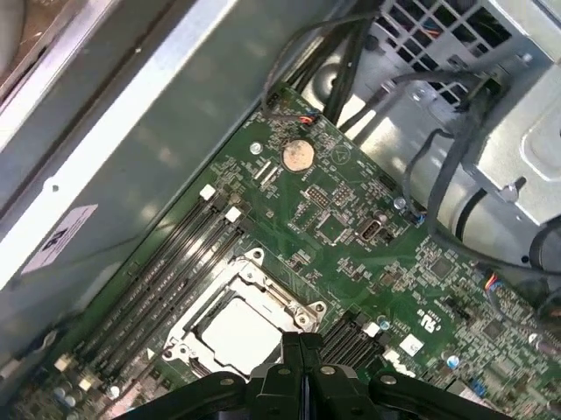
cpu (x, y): 238,332
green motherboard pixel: 367,253
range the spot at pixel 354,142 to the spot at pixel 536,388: 22 centimetres
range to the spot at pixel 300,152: 22 centimetres
